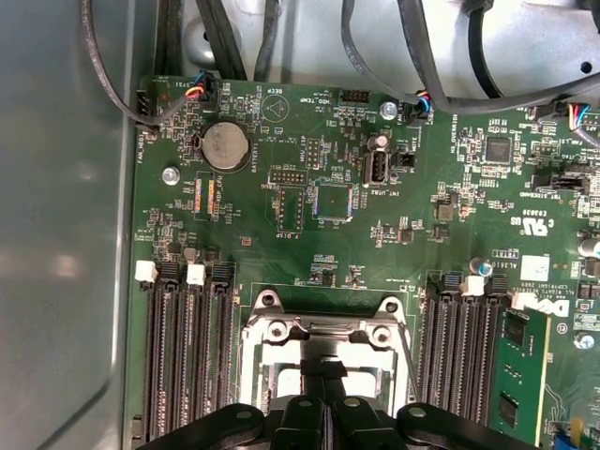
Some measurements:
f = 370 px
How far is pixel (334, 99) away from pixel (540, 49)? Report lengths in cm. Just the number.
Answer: 10.9
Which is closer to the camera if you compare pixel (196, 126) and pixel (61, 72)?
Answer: pixel (61, 72)
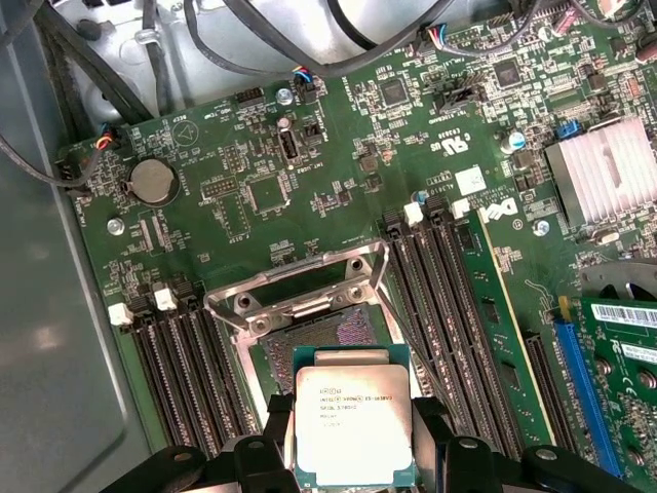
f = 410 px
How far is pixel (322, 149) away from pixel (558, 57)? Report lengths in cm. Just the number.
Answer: 12.9
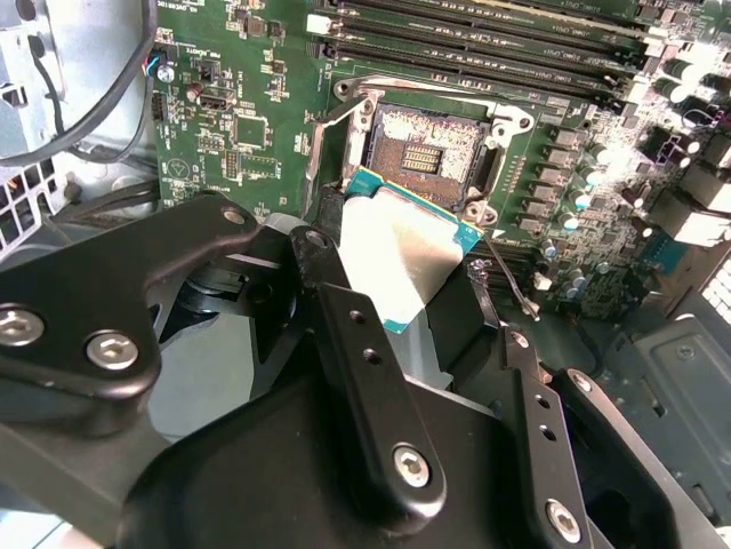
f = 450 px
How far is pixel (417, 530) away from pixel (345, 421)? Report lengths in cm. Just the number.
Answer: 1.8
